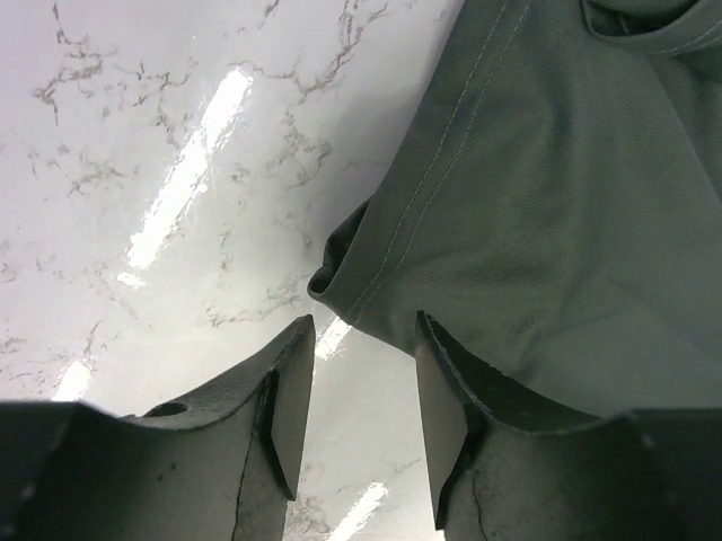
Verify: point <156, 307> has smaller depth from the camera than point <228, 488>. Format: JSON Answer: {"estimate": false}
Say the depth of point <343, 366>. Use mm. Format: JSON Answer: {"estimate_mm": 191}
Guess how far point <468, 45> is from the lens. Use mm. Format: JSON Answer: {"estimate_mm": 146}
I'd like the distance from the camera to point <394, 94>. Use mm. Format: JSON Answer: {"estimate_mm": 154}
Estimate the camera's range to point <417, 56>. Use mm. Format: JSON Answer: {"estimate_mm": 151}
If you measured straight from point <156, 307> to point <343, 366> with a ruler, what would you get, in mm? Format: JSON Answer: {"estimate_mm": 79}
